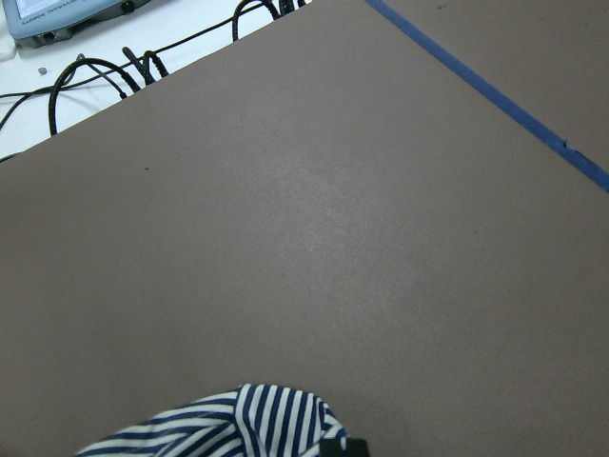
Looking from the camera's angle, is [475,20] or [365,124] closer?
[365,124]

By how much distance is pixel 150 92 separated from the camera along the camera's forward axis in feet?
1.109

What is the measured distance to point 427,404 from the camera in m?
0.199

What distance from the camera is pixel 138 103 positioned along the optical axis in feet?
1.097

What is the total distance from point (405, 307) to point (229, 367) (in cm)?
9.3

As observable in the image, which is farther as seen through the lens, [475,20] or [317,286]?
[475,20]

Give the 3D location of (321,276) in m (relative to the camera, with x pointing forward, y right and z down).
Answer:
(0.238, 0.008, 0.027)

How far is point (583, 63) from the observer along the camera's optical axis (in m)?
0.286

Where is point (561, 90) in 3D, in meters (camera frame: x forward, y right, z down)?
(0.277, 0.162, -0.086)

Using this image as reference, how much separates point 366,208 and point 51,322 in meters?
0.191

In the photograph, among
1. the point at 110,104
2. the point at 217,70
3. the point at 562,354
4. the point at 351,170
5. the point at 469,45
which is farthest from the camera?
the point at 110,104

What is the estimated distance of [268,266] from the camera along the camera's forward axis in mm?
246

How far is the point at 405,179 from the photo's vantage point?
0.262 metres

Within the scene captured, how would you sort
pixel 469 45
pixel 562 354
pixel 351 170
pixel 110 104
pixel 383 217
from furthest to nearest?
1. pixel 110 104
2. pixel 469 45
3. pixel 351 170
4. pixel 383 217
5. pixel 562 354

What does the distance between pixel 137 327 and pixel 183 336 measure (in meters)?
0.028

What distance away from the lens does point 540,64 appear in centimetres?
29.1

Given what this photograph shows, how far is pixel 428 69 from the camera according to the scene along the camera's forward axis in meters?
0.304

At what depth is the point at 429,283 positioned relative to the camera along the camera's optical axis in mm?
227

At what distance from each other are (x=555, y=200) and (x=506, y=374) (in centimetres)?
10.1

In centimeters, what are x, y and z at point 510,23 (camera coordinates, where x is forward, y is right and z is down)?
(31.5, 14.7, -14.6)

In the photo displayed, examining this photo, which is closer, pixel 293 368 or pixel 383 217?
pixel 293 368

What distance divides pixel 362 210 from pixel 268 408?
11.9 centimetres

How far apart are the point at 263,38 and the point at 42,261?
0.228 m
